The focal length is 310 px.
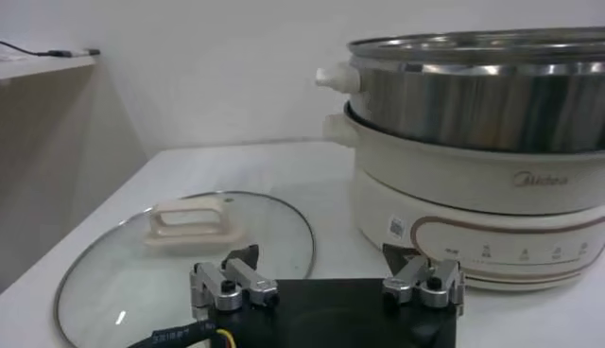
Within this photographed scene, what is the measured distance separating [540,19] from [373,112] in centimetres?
56.3

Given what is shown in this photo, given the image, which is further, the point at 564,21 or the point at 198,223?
the point at 564,21

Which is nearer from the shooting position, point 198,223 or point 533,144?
point 533,144

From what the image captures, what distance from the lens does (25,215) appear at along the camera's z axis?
782 mm

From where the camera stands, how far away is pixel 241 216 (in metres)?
0.444

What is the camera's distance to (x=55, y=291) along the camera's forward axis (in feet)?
1.094

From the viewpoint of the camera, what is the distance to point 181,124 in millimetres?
693

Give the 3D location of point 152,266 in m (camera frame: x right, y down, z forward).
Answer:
(-0.179, 0.104, 0.361)

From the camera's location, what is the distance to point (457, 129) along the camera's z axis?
0.778 ft

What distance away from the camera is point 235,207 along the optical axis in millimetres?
465

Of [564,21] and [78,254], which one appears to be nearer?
[78,254]

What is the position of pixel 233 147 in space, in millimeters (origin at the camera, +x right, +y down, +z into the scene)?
(-162, -68, 704)

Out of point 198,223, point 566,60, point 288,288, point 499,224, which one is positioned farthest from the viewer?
point 198,223

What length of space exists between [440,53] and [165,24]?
574mm

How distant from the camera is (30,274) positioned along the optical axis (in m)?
0.361

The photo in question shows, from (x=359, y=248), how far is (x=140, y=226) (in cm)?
30.4

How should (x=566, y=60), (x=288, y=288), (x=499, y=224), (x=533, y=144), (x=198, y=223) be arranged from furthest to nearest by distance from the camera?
(x=198, y=223)
(x=499, y=224)
(x=533, y=144)
(x=566, y=60)
(x=288, y=288)

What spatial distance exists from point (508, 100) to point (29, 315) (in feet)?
1.533

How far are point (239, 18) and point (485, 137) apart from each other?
537 mm

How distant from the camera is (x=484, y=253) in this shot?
0.268 meters

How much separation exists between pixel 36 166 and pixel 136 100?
30.8 cm

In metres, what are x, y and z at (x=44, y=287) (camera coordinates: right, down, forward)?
(-0.288, 0.123, 0.340)

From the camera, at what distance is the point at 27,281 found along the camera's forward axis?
0.351m
